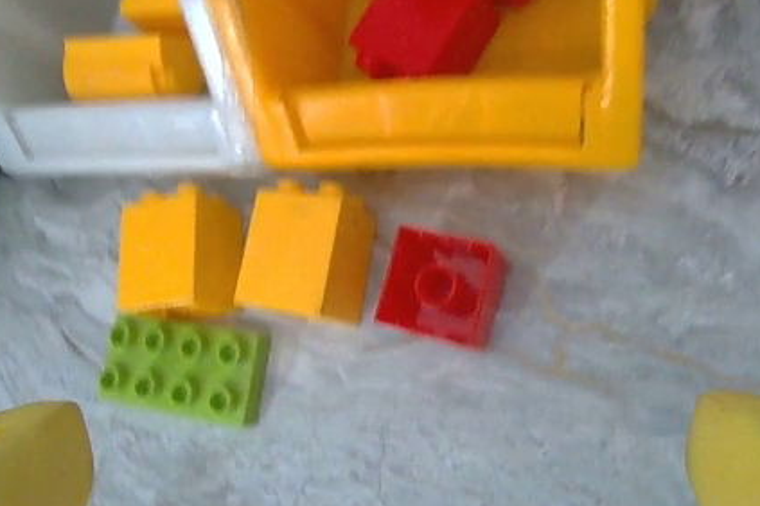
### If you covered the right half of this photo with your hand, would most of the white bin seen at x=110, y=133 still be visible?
Yes.

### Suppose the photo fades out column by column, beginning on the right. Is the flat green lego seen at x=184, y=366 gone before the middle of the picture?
No.

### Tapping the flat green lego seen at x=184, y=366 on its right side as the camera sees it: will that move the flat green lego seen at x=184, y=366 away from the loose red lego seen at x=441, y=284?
Yes.

